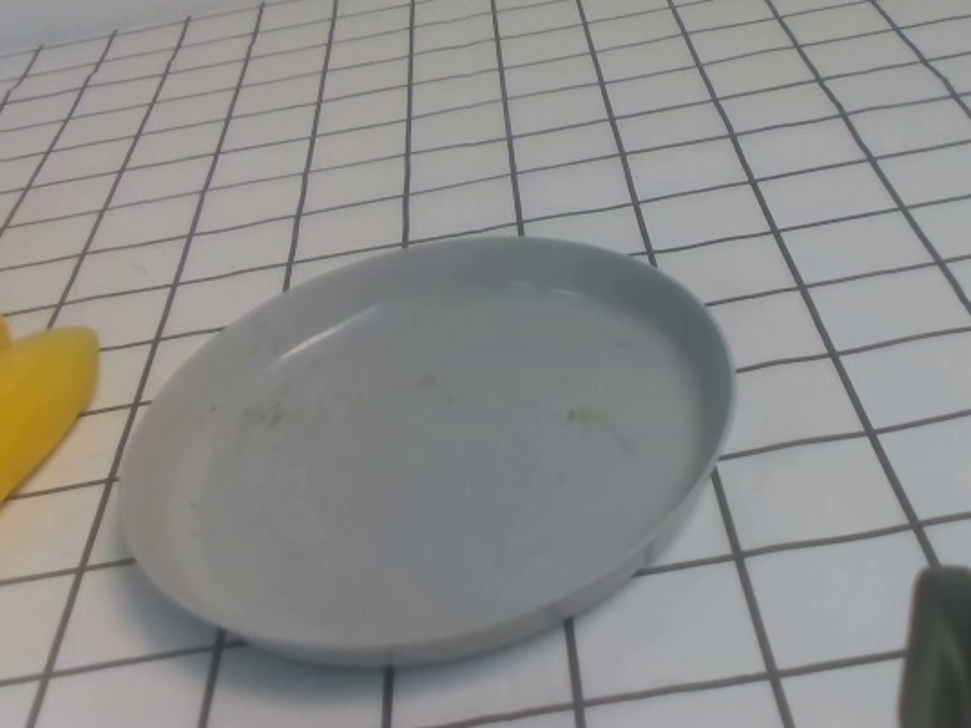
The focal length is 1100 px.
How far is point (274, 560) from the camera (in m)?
0.323
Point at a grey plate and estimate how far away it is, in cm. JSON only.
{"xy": [441, 444], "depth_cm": 35.4}
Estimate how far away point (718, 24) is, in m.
0.589
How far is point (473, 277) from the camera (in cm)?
41.9
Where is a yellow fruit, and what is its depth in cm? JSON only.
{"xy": [49, 366], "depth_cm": 38.2}
